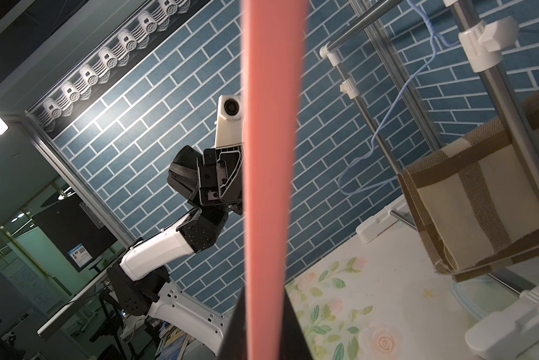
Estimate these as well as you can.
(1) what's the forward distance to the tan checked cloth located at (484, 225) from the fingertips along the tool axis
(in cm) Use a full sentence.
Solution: In the gripper's forward direction, the gap from the tips to the tan checked cloth located at (484, 225) measures 20.4 cm.
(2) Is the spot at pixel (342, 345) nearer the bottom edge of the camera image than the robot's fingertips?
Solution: Yes.
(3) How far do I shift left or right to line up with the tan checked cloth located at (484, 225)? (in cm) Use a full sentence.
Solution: I need to move sideways to line up with the tan checked cloth located at (484, 225), and the move is 33.0 cm right.
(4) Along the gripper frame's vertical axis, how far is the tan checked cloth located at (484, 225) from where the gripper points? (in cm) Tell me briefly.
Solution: Move 14.2 cm down.
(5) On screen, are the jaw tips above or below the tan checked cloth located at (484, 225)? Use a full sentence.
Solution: The jaw tips appear below the tan checked cloth located at (484, 225) in the shot.
